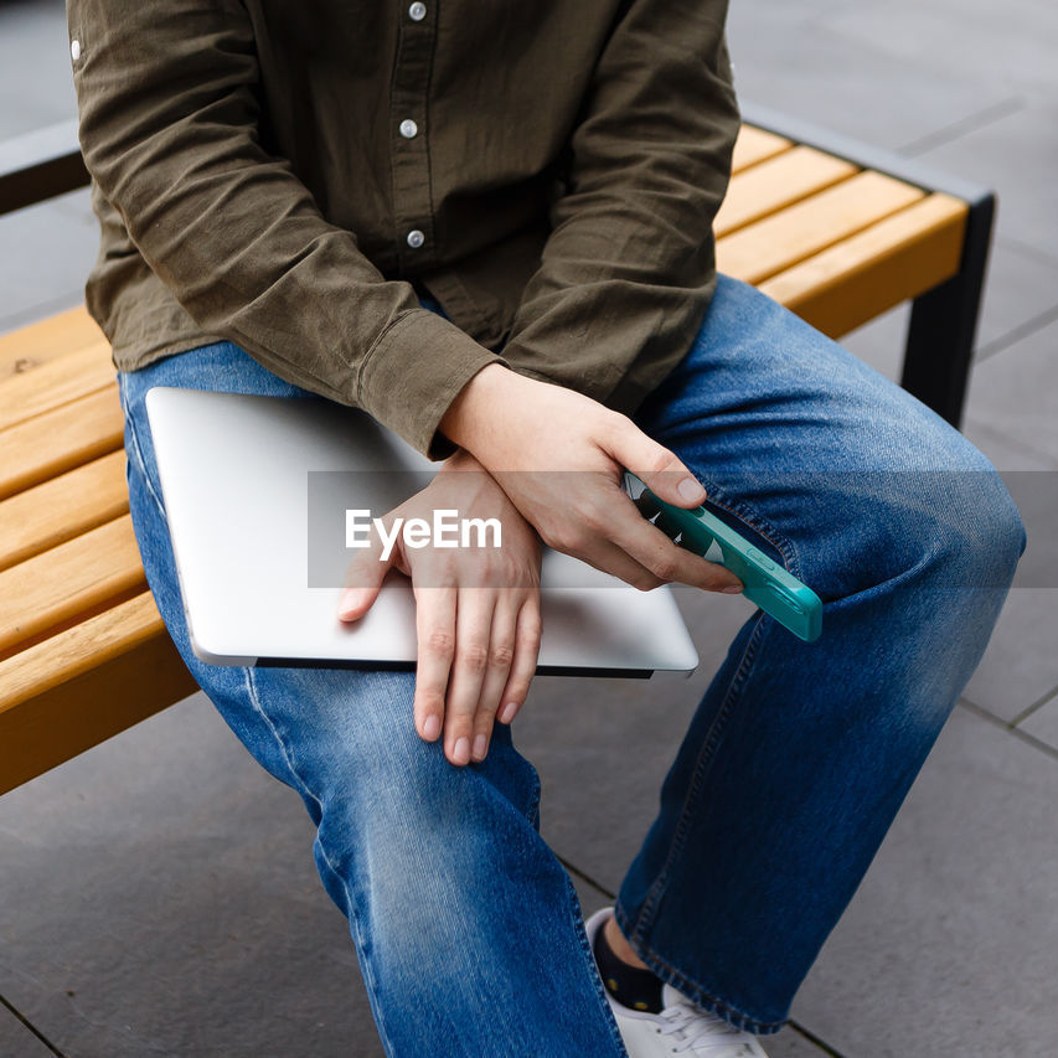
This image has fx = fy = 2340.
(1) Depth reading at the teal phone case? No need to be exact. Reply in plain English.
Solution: The scene depth at the teal phone case is 1.3 metres.
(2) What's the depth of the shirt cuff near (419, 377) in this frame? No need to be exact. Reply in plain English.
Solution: The photo places the shirt cuff near (419, 377) at a depth of 1.3 metres.
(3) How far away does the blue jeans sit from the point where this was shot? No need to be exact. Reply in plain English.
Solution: From the lens, the blue jeans are about 1.4 metres away.
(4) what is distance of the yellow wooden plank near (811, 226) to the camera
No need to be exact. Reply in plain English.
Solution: Seen from the camera, the yellow wooden plank near (811, 226) lies at a depth of 1.8 metres.
